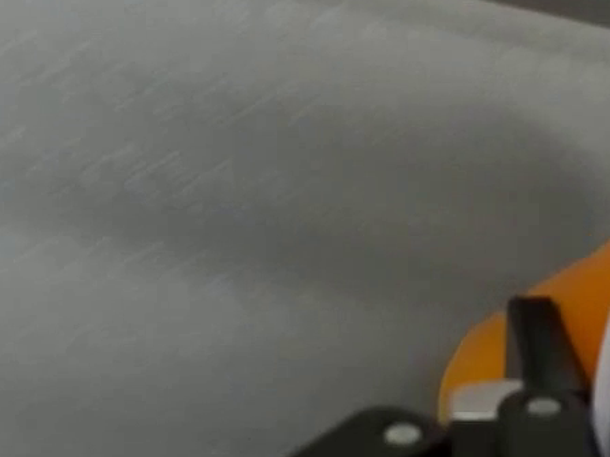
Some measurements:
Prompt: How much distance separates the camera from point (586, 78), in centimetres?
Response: Roughly 25.3 cm

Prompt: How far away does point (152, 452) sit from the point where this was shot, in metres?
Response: Roughly 0.281 m

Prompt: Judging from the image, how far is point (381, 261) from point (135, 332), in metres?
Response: Roughly 0.068 m

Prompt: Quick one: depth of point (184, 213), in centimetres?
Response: Roughly 25.5 cm

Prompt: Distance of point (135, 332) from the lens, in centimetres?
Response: Roughly 26.6 cm

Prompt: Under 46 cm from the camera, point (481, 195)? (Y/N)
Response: Y

